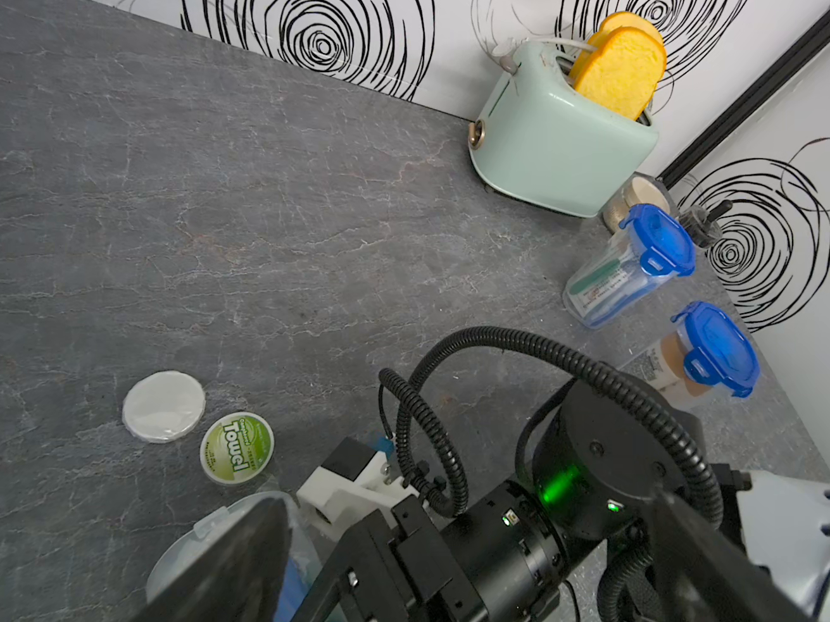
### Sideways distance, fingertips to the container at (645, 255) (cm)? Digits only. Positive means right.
19.1

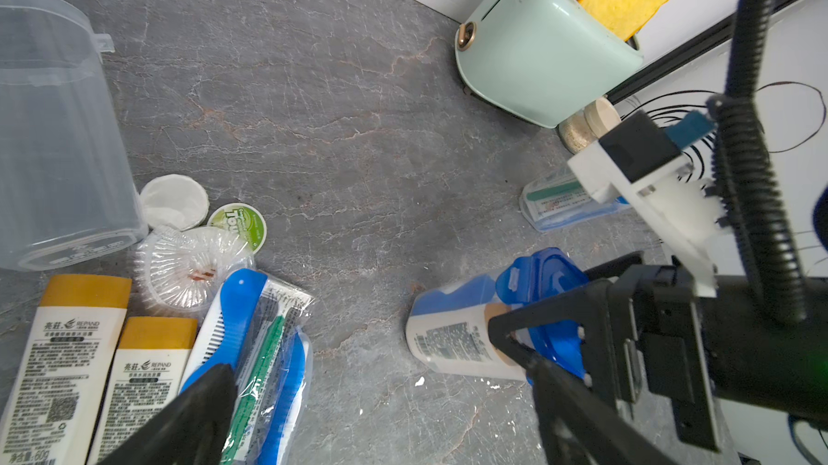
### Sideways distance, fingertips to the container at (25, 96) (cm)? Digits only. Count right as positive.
-21.8

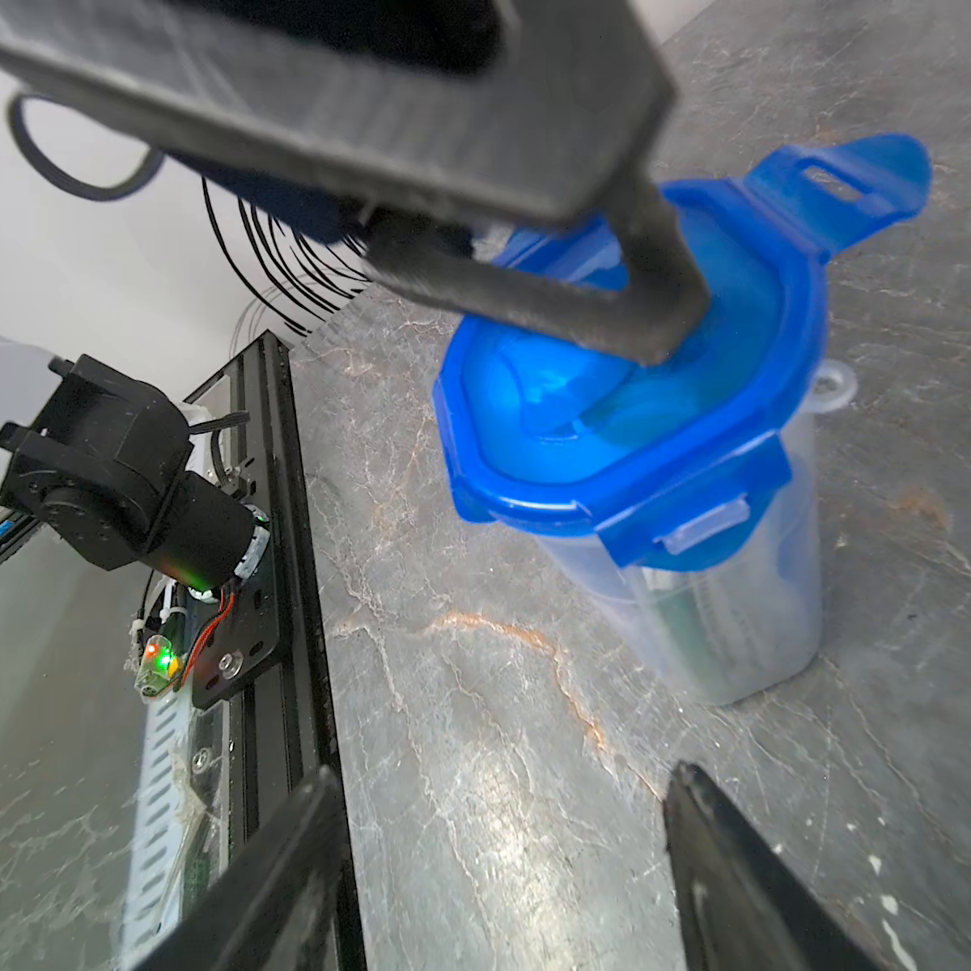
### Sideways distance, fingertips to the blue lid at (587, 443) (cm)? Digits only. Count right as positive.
1.6

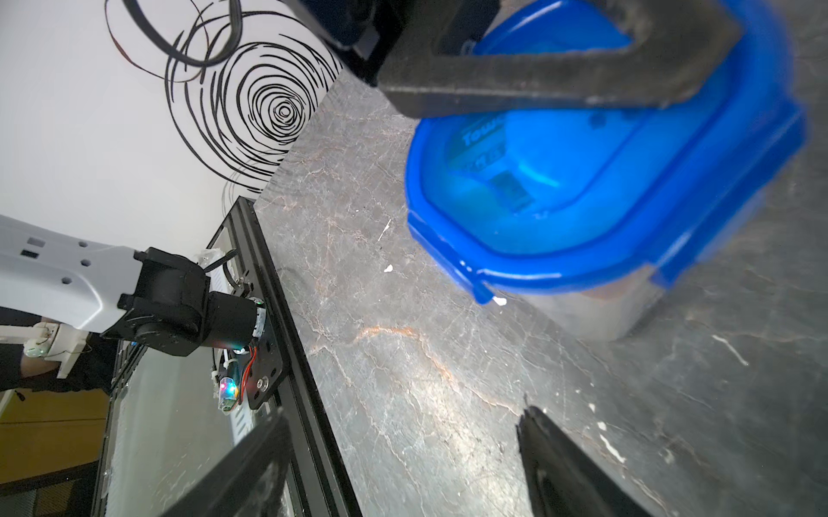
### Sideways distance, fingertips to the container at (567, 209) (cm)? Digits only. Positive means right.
3.6

